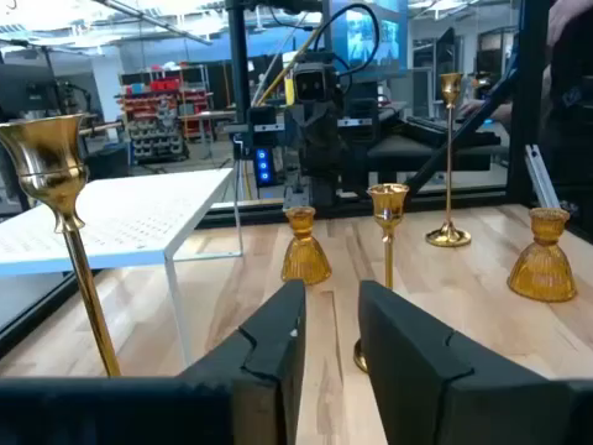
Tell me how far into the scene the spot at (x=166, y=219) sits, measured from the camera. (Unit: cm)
41 cm

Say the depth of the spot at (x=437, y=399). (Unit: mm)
60 mm

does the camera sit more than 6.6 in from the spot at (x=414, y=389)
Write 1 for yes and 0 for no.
0

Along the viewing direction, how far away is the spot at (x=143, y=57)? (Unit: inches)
125 in

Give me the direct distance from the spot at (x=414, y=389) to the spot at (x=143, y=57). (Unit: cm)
360 cm

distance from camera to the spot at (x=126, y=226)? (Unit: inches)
16 in

